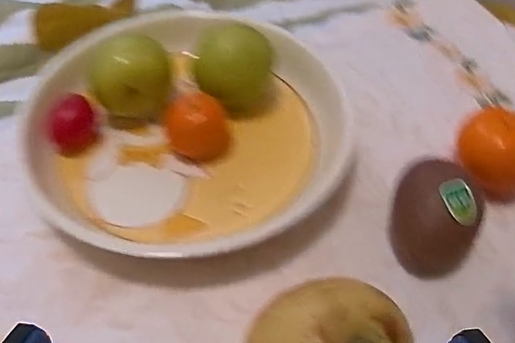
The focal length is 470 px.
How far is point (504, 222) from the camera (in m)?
0.26
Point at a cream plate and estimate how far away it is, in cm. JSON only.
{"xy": [180, 29], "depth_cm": 32.2}
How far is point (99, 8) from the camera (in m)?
0.66
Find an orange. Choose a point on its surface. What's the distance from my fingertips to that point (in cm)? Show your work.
Where the fingertips would meet: pixel (251, 317), depth ≈ 13.1 cm
Orange: pixel (197, 128), depth ≈ 25.5 cm
Ahead = object depth - fingertip depth = 25.5 - 13.1 = 12.4 cm
Right of the fingertips ≈ -3.0 cm
Down from the fingertips ≈ -7.2 cm
Straight-line distance = √(ahead² + right² + down²) = √(12.4² + (-3.0)² + (-7.2)²) = 14.6 cm
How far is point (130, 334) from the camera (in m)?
0.21
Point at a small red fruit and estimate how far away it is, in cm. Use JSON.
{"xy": [72, 124], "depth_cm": 26.0}
